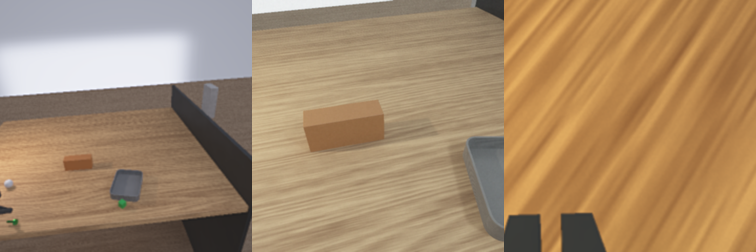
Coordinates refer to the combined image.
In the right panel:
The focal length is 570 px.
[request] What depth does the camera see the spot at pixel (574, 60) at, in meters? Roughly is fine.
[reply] 0.18 m.
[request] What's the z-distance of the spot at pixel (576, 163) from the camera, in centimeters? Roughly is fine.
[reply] 16 cm.
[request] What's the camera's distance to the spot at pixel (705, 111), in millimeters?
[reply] 174 mm.
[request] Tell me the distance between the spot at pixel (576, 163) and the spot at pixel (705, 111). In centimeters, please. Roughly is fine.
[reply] 4 cm.
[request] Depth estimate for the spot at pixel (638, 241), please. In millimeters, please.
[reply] 153 mm.
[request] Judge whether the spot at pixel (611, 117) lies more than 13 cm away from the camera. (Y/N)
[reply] Y.
